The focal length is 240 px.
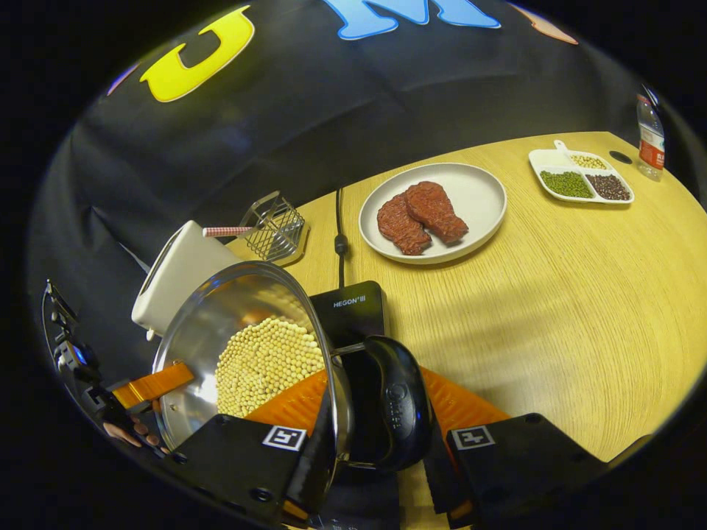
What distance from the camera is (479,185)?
0.30 metres

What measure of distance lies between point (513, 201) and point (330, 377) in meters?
0.33

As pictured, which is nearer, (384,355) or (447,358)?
(384,355)

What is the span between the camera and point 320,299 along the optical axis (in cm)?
23.7

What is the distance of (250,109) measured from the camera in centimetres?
34.3

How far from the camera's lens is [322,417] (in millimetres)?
81

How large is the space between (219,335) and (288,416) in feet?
0.66

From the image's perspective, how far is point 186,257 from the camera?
0.33 meters

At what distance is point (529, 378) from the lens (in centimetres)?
13.8

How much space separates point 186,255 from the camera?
0.33 metres

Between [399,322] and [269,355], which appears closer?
[269,355]

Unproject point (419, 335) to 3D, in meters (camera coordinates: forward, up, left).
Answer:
(0.223, -0.081, -0.066)

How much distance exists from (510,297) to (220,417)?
9.90 inches

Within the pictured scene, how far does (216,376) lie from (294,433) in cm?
22.3

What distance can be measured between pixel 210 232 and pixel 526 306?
39.1cm

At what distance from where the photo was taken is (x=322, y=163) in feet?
1.52

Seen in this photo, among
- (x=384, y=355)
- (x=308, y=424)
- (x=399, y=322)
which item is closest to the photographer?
(x=308, y=424)

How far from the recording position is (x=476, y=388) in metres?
0.16

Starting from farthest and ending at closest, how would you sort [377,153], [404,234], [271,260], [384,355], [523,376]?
[377,153], [271,260], [404,234], [523,376], [384,355]

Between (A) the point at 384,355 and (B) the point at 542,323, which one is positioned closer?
(A) the point at 384,355

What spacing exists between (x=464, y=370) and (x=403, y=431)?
140 mm

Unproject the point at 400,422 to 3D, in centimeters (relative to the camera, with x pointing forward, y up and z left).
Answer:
(7.3, -7.1, -1.7)

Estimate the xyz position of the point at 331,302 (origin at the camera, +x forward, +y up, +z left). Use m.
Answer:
(0.229, -0.042, 0.022)
